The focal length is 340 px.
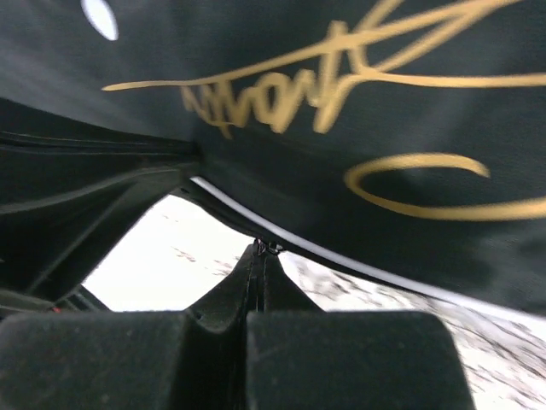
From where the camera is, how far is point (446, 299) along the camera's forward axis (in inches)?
4.85

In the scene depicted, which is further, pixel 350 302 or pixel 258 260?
pixel 350 302

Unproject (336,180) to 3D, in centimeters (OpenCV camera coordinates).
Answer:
(2.2, -0.9, 11.8)

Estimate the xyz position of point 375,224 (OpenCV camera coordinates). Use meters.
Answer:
(0.036, 0.006, 0.121)

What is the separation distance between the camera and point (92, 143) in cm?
10.4

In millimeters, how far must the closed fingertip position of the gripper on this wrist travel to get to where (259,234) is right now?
8

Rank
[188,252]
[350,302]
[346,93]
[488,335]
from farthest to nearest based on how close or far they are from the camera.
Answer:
[188,252]
[350,302]
[488,335]
[346,93]

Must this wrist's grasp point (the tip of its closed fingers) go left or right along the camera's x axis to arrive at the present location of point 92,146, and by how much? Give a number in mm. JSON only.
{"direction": "left", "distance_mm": 51}

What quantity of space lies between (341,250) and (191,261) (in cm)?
11.5

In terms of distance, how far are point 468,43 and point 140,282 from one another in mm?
271

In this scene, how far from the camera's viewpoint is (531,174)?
0.088m

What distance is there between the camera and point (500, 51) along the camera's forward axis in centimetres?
7.9

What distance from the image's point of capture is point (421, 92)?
0.091 m

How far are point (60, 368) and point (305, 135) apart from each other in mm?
98

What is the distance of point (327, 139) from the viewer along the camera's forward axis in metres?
0.111

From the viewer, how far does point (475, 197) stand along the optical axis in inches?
3.84

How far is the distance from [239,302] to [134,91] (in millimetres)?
114

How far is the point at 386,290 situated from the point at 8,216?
0.434 ft

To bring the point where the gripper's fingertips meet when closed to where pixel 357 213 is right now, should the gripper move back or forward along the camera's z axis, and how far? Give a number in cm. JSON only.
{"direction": "back", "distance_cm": 2.7}

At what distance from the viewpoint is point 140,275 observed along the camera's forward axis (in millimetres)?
268

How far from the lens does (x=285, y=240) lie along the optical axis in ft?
0.480

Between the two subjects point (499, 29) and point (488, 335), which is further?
point (488, 335)

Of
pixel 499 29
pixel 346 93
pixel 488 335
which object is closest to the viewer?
pixel 499 29

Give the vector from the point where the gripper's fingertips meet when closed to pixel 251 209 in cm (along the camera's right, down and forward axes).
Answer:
(-0.5, -1.8, 0.2)

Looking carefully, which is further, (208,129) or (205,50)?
(208,129)

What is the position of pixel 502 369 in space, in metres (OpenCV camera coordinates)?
(0.090, 0.065, 0.132)
